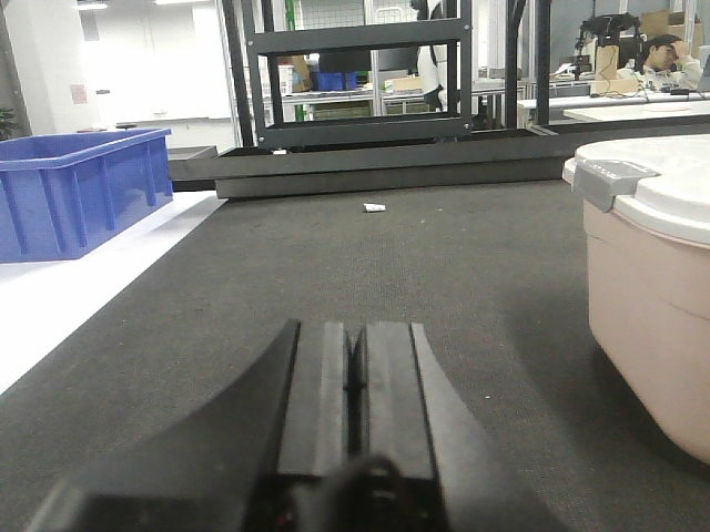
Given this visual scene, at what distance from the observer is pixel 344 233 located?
0.786 meters

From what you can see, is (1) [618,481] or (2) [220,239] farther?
(2) [220,239]

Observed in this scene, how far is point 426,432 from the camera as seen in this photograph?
0.079 m

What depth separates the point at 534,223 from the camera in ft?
2.465

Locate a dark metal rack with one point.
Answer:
(356, 42)

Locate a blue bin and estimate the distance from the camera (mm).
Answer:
(78,187), 812 mm

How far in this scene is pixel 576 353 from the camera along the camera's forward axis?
423 mm

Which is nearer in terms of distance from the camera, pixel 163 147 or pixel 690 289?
pixel 690 289

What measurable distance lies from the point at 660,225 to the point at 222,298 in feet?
1.415

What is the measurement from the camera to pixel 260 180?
1039mm

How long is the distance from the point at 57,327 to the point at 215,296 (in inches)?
6.20

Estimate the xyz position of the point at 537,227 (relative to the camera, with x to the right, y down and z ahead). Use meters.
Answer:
(0.262, -0.018, 0.734)

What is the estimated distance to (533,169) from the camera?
995mm

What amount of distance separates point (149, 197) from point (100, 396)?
63.2 cm

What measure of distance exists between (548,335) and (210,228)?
0.580 metres

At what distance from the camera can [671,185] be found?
0.971 ft

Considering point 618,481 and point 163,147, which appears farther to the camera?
point 163,147

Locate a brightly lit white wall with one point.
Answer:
[122, 67]

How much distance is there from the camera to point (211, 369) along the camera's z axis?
0.453m

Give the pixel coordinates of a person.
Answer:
(667,54)

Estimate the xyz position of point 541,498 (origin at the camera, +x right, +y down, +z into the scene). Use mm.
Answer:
(103, 132, 282)
